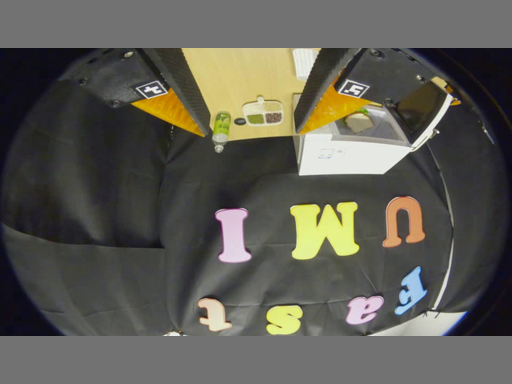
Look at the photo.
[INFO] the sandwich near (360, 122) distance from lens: 52.0 cm.
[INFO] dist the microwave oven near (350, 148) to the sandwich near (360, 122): 19.6 cm.
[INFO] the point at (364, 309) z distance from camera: 57.1 cm.
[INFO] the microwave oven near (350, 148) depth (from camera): 45.8 cm.
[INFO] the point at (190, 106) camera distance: 9.3 cm.
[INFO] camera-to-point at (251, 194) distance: 85.5 cm.
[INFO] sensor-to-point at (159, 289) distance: 72.6 cm.
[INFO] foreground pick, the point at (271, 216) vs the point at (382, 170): The point at (382, 170).
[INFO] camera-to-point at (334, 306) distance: 63.6 cm.
